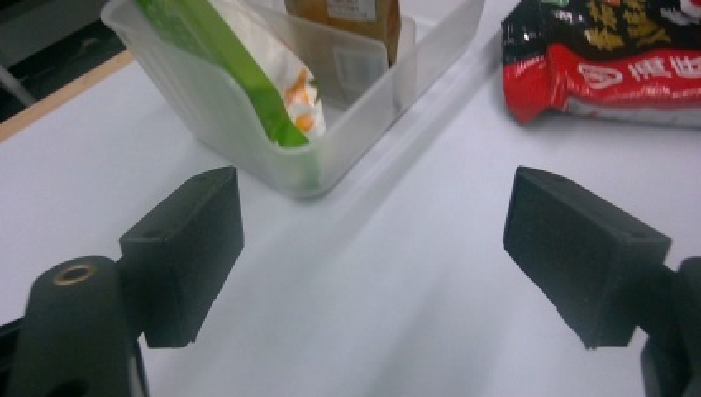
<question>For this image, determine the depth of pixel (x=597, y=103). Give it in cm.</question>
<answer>22 cm.</answer>
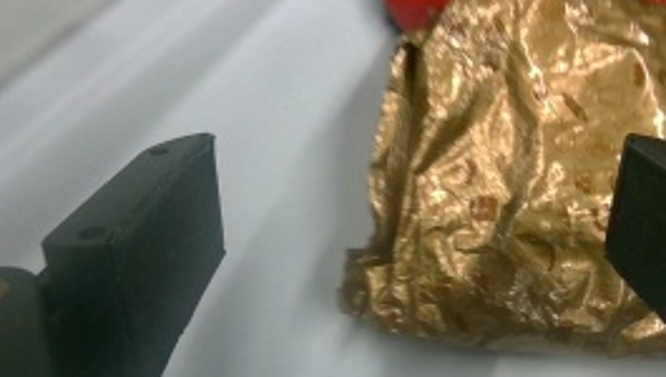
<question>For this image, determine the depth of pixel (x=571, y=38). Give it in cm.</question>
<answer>12 cm.</answer>
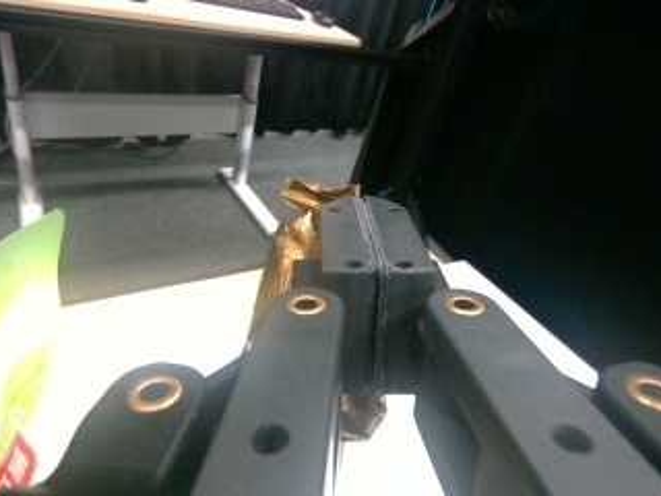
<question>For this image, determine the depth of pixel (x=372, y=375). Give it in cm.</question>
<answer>9 cm.</answer>
